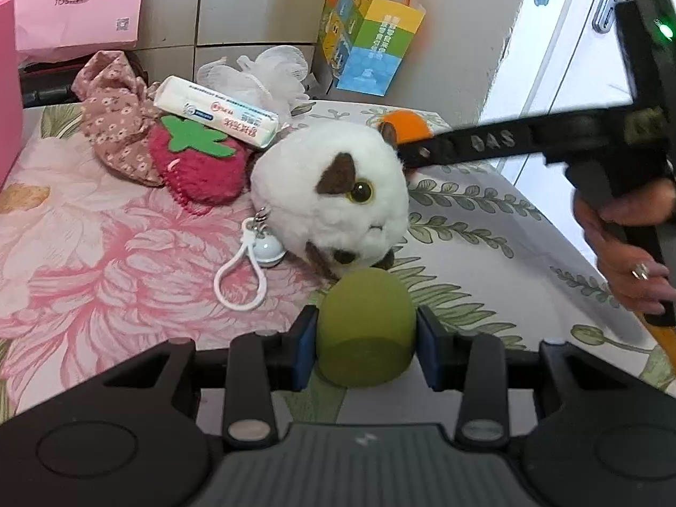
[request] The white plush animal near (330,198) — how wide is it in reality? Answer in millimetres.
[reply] It measures about 69 millimetres.
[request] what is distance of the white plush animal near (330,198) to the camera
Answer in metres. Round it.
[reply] Estimated at 0.17 metres.
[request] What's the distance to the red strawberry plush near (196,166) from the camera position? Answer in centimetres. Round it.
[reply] 21 centimetres.
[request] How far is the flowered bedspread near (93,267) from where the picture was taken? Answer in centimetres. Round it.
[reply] I'd say 17 centimetres.
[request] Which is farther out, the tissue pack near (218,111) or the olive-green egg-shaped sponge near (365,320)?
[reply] The tissue pack is further.
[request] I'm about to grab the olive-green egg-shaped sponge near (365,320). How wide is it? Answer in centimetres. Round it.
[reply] 3 centimetres, roughly.
